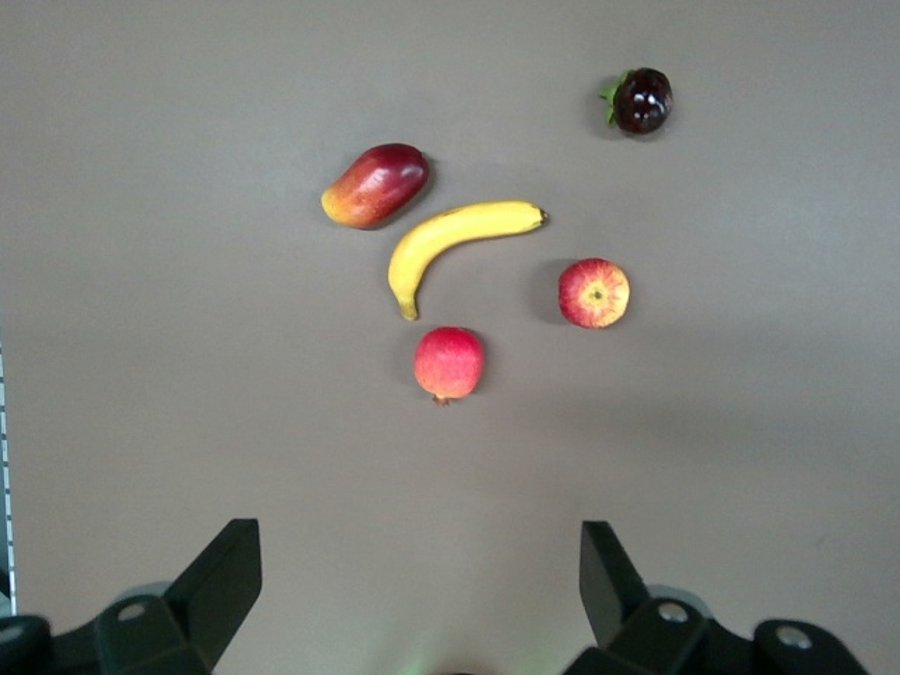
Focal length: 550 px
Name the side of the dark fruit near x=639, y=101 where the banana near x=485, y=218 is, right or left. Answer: Left
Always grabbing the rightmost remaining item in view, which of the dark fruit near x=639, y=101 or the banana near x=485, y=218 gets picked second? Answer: The banana
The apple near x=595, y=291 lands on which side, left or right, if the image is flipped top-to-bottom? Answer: Right
